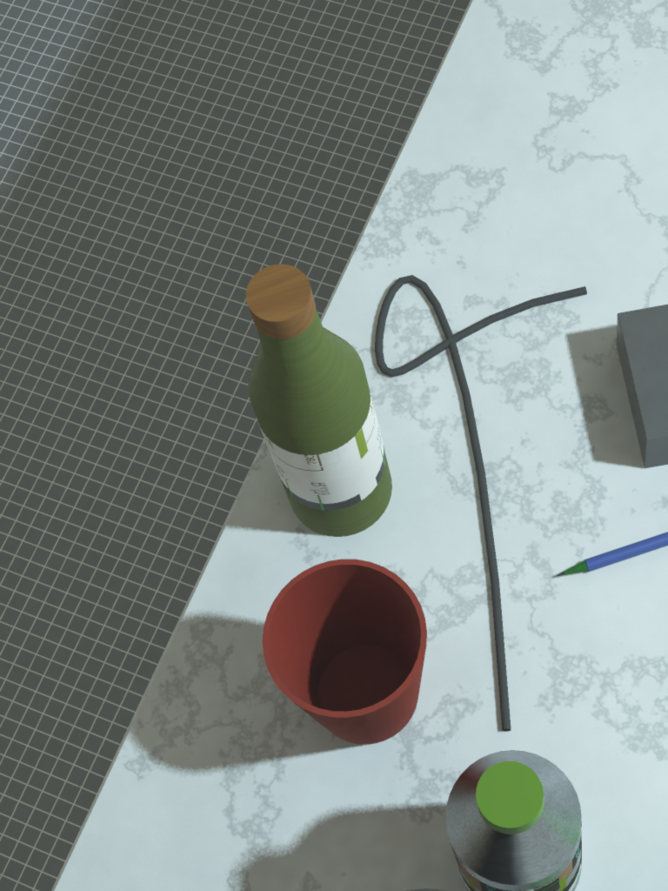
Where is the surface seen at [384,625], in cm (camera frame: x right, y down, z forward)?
(2.7, 9.6, 95.7)

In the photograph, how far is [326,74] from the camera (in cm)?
203.1

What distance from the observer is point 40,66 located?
6.844 feet

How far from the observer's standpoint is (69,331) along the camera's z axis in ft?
6.349

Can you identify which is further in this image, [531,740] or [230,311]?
[230,311]

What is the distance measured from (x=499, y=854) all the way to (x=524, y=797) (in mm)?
37

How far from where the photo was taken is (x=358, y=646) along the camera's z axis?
0.987 meters

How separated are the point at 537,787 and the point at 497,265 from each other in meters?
0.381

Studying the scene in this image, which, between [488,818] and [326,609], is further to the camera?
[326,609]

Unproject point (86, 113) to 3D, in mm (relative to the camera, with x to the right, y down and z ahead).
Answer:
(-282, -378, 2050)

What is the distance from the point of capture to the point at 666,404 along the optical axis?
98.4 centimetres

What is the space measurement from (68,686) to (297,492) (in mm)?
861

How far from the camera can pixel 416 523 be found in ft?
3.335

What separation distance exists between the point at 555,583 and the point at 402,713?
0.126m

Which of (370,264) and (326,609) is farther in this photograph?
(370,264)

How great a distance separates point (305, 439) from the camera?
2.946ft

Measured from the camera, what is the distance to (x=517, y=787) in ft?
2.626

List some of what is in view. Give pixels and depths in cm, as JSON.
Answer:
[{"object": "cup", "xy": [348, 648], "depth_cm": 98.7}]
